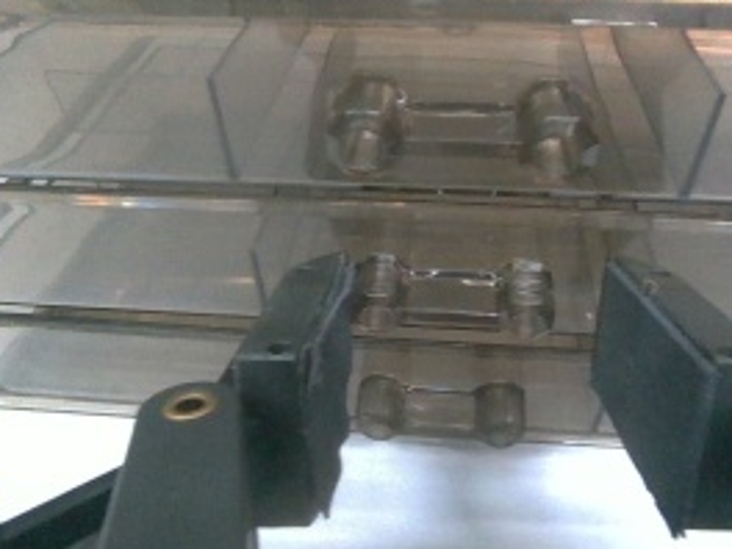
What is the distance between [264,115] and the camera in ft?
0.294

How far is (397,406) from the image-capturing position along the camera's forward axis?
110mm

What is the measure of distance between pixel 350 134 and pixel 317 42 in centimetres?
1.3

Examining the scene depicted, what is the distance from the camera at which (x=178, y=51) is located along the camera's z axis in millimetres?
84

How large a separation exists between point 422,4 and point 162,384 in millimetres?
99

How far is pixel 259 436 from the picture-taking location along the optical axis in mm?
73

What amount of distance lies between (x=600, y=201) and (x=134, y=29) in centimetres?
7.2

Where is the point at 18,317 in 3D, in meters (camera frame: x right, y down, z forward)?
(-0.072, 0.009, 0.131)

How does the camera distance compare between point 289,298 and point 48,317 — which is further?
point 48,317

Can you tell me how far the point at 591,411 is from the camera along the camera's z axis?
0.380 ft

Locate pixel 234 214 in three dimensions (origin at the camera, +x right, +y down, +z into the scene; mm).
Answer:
(-22, -10, 104)

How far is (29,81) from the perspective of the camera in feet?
0.299

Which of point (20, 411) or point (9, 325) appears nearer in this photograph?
point (9, 325)

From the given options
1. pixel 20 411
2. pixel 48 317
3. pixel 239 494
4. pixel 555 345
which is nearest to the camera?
pixel 239 494

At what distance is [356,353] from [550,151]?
0.046 meters

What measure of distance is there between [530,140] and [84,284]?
0.090 m

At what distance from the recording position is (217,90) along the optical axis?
0.088 metres

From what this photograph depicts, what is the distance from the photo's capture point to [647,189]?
9.0 cm

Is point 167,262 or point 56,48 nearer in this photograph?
point 56,48

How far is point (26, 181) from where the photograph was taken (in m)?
0.105

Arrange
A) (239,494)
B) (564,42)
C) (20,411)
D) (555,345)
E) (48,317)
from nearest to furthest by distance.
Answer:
(239,494) → (564,42) → (555,345) → (48,317) → (20,411)

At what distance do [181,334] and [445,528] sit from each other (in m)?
0.069

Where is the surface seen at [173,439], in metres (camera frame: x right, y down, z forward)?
(-0.019, 0.017, 0.063)
